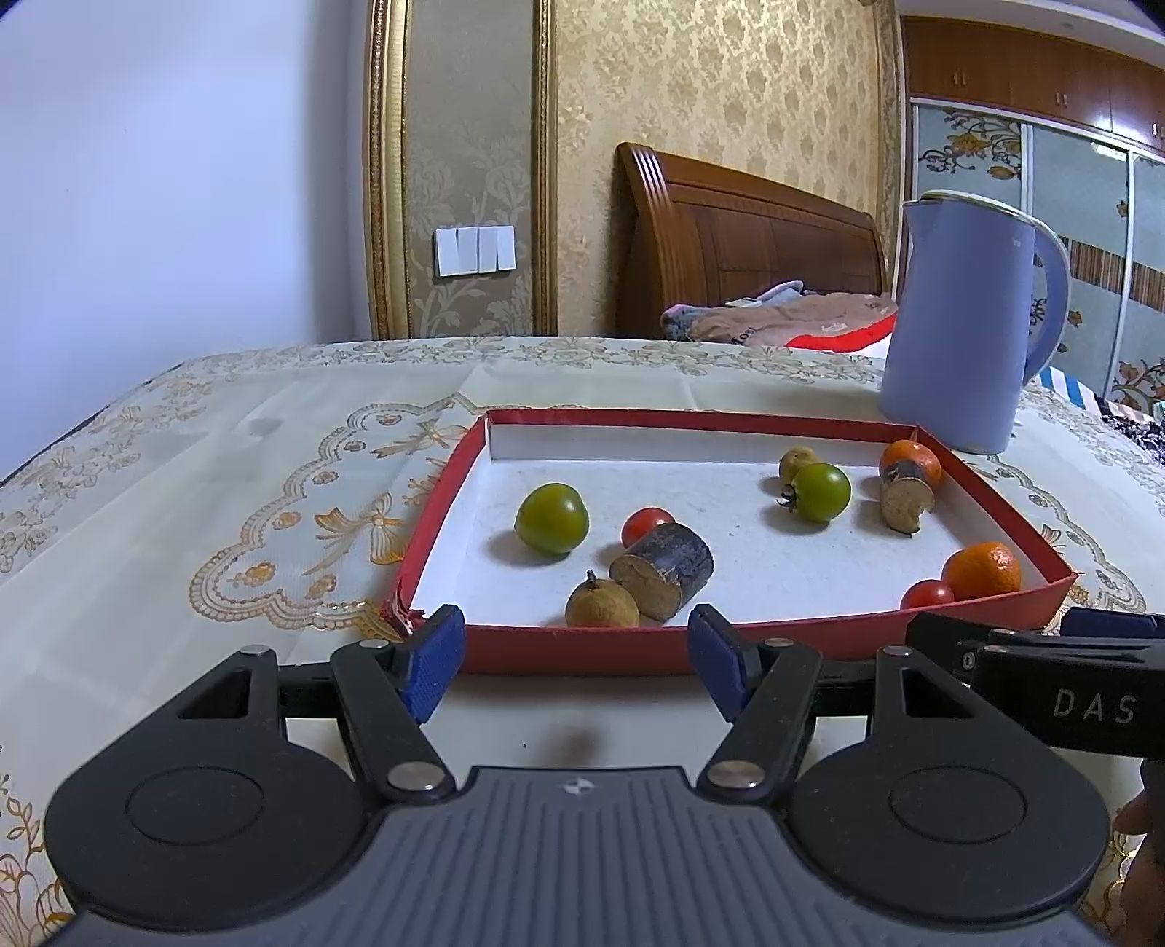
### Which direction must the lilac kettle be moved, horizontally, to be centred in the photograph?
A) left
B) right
A) left

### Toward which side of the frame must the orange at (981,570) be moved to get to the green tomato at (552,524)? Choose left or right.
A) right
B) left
B) left

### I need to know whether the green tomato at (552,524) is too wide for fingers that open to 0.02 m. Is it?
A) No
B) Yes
B) Yes

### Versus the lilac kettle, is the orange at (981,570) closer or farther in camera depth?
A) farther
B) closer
B) closer

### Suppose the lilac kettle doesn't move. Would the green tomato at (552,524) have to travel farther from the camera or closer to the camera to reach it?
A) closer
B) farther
B) farther

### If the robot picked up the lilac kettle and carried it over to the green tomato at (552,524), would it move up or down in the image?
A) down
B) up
A) down

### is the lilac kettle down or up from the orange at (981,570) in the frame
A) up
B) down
A) up

